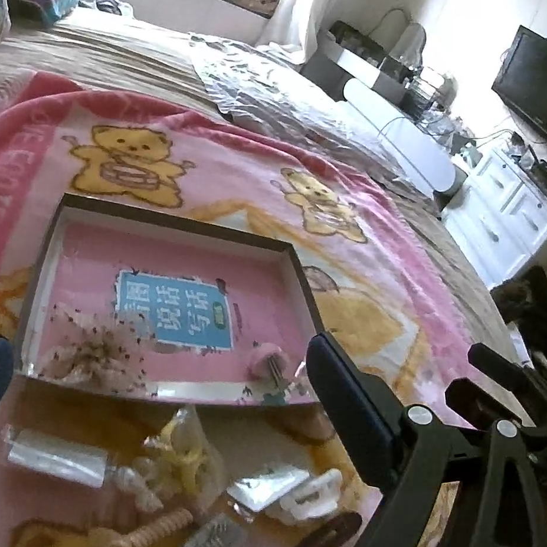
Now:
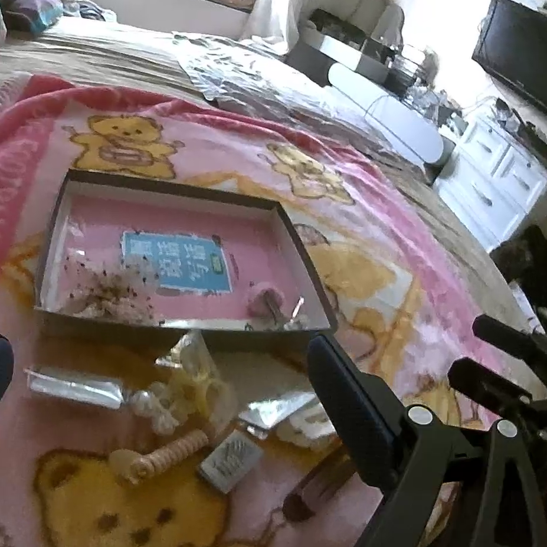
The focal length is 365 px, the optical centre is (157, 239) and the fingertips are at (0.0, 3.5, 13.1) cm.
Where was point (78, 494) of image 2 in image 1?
out of view
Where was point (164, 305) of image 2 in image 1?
[158, 365]
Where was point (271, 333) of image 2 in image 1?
[270, 401]
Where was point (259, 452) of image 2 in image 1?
[244, 535]
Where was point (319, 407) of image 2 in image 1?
[310, 485]
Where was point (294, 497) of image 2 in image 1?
out of view
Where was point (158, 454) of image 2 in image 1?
[139, 535]
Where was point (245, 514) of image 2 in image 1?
out of view
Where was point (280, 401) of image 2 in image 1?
[272, 478]
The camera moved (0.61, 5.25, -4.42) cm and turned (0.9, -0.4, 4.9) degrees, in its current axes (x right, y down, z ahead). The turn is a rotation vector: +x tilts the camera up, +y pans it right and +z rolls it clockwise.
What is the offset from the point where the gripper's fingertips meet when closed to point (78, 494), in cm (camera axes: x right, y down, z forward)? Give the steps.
Match in image 1: out of view, so can't triangulate
Depth: about 20.7 cm
Right of the camera: about -5.6 cm
Down from the camera: about 18.0 cm
Offset = (right, down, depth) - fingertips = (-5.6, 18.0, 20.7) - (0.0, 3.5, 13.1) = (-5.6, 14.5, 7.6) cm
Between the fingers? no
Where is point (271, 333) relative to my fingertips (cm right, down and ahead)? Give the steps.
Match in image 1: (270, 401)
Lens distortion: too large to triangulate
Depth: about 32.2 cm
Right of the camera: about 10.6 cm
Down from the camera: about 8.8 cm
Offset = (right, down, depth) - fingertips = (10.6, 8.8, 32.2) - (0.0, 3.5, 13.1) = (10.6, 5.3, 19.1) cm
Between the fingers? no
